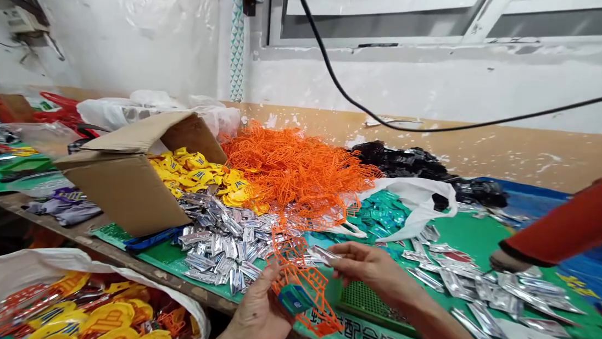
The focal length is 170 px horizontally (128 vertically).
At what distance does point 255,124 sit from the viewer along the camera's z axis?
0.776 metres

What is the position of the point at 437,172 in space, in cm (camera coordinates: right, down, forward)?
(50.7, 2.1, 74.1)

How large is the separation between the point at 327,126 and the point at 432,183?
22.12 inches

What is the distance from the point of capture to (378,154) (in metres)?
0.789

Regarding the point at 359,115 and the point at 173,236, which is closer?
the point at 173,236

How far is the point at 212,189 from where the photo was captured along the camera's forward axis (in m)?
0.489

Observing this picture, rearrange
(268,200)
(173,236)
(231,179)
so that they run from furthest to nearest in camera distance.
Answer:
(231,179), (268,200), (173,236)

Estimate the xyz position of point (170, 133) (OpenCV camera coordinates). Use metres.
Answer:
(-0.410, -0.151, 0.510)

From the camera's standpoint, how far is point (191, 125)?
50.9 cm

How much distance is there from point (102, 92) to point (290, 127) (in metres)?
1.386

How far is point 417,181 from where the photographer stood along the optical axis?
1.899 feet

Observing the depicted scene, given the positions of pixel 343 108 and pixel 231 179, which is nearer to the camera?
pixel 231 179

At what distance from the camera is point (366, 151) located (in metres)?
0.800

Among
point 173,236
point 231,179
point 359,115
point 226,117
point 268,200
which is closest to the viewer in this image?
point 173,236

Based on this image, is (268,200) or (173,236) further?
(268,200)

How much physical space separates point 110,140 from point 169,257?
1.039 ft

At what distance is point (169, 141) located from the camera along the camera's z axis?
0.528 metres

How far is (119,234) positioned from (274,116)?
2.906ft

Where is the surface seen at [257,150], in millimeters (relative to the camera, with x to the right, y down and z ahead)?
(-160, -90, 622)

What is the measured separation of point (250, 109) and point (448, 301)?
3.686 feet

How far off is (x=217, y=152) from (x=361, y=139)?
67.6 cm

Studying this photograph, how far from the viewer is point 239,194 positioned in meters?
0.496

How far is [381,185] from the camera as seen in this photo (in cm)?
57.6
